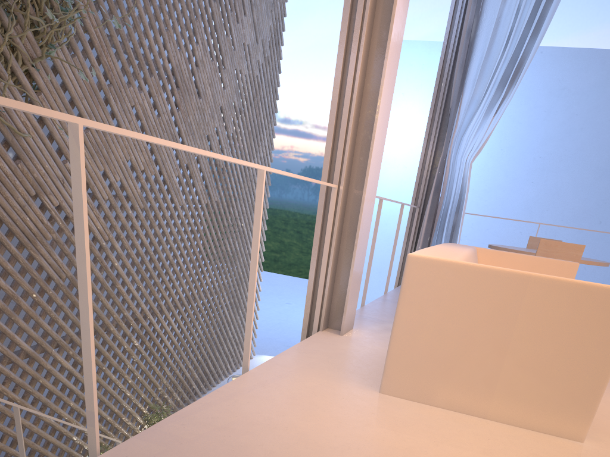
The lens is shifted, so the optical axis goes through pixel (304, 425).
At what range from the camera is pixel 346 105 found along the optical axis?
4.98 ft

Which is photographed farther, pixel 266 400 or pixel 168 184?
pixel 168 184

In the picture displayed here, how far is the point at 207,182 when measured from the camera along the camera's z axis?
12.7ft

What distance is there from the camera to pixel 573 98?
7578 millimetres

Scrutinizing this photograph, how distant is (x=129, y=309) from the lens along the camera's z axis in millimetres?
3308

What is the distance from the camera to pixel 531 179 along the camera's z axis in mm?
8130

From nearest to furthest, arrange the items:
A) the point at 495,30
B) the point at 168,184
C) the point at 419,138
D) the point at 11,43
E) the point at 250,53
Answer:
the point at 11,43
the point at 495,30
the point at 168,184
the point at 250,53
the point at 419,138

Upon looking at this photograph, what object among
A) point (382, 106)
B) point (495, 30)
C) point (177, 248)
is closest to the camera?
point (382, 106)

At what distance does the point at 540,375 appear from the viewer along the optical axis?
44.2 inches

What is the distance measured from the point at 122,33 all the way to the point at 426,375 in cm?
270

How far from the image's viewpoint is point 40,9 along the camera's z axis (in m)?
2.07

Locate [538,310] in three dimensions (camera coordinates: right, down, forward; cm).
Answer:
(51, -25, 108)

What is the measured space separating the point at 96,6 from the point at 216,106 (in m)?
1.38

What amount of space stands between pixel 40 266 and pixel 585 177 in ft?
28.1

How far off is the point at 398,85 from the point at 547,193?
10.2 ft

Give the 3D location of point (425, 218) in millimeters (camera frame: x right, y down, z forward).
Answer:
(771, -1327, 3134)

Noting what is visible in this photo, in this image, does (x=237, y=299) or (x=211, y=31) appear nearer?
(x=211, y=31)

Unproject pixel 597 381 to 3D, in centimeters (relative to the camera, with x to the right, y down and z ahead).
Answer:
(65, -10, 109)

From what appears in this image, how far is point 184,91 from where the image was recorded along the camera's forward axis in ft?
10.8

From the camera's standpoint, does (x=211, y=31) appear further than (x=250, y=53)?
No

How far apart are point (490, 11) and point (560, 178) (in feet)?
20.6

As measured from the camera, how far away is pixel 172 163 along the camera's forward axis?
3320 mm

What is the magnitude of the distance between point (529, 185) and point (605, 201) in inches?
46.8
